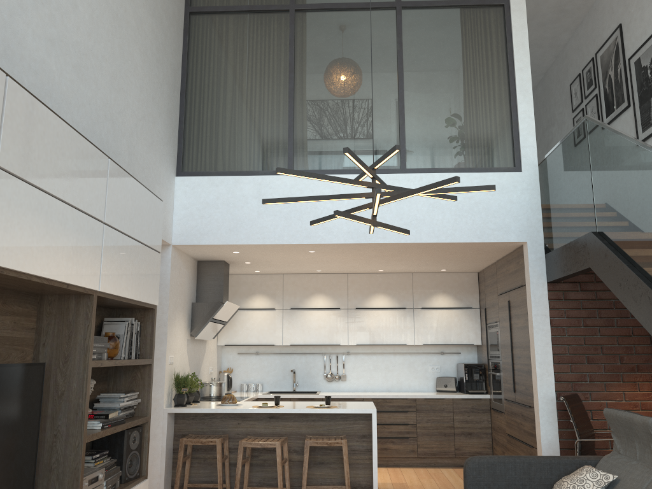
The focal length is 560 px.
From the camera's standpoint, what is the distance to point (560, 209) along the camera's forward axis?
5.10 m

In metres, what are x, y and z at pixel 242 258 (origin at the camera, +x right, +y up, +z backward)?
(-0.94, -0.16, -6.37)

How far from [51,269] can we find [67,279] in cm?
15

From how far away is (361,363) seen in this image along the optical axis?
7.61 meters

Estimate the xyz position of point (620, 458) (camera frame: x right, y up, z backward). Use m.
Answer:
(1.89, -1.37, -3.61)

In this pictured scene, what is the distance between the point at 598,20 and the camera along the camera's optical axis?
22.6 ft

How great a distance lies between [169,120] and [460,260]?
11.5ft

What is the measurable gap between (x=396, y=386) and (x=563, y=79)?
4.90 meters

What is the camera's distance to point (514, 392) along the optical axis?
232 inches

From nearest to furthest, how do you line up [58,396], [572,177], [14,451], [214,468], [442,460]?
[14,451]
[58,396]
[572,177]
[214,468]
[442,460]

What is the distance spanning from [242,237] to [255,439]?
1.89m

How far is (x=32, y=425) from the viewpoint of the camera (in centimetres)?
282

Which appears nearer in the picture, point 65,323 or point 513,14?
point 65,323

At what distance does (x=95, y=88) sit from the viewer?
3898 mm

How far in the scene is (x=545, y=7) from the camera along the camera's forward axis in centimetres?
708

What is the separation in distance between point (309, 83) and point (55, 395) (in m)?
3.99

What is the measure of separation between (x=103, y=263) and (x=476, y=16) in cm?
467

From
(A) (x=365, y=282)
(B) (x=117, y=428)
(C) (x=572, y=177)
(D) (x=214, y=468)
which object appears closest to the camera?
(B) (x=117, y=428)

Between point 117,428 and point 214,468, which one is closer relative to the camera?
point 117,428

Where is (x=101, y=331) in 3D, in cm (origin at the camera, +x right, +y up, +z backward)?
(-156, -60, -392)

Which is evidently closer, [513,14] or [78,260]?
[78,260]

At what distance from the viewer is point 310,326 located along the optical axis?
24.3 ft

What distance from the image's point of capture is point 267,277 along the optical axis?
7560mm
